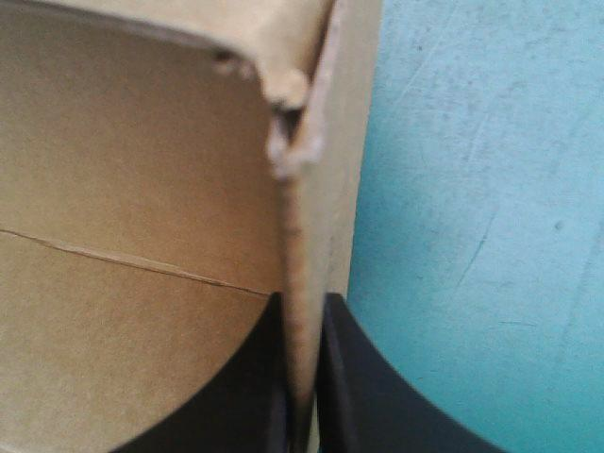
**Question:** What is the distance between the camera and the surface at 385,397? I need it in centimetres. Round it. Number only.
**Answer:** 7

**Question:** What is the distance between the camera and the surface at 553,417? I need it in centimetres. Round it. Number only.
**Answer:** 25

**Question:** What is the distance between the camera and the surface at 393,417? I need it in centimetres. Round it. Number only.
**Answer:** 7

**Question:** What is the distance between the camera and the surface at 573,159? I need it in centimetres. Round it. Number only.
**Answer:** 23

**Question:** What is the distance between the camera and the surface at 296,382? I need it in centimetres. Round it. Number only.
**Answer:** 9

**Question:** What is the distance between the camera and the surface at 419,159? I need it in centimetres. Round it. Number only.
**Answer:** 25

